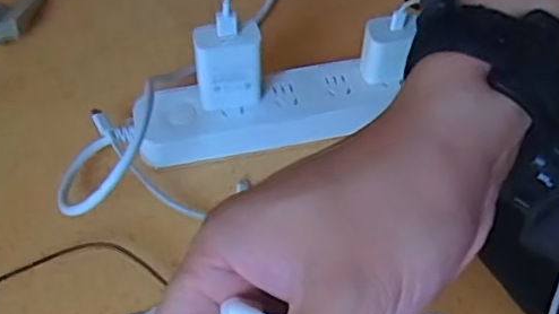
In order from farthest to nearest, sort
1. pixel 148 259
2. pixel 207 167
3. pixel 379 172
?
pixel 207 167 > pixel 148 259 > pixel 379 172

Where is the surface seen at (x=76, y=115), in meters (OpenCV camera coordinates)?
(-0.166, -0.034, 0.530)

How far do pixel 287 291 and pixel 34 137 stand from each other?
0.369 metres

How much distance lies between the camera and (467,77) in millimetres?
220

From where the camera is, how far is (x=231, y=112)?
494 mm

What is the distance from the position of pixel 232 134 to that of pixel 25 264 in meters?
0.173

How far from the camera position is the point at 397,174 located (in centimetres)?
20.3

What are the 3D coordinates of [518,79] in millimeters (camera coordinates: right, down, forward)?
(79, -26, 221)

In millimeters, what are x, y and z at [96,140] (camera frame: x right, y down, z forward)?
(-139, -13, 494)

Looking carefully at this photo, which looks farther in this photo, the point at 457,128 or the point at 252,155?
the point at 252,155

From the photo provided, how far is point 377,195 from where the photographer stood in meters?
0.201

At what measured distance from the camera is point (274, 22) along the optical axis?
1.979ft

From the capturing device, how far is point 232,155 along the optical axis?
19.88 inches

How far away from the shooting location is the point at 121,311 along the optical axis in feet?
1.399

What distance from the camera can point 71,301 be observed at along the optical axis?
0.430 metres

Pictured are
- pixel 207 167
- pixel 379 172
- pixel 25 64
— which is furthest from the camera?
pixel 25 64

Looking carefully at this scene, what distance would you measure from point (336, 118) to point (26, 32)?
0.987 ft

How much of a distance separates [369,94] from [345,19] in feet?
0.469

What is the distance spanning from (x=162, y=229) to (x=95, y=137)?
101mm

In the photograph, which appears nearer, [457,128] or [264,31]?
[457,128]

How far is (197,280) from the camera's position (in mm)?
219

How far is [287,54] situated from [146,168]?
0.177 metres

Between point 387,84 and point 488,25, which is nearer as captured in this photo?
point 488,25
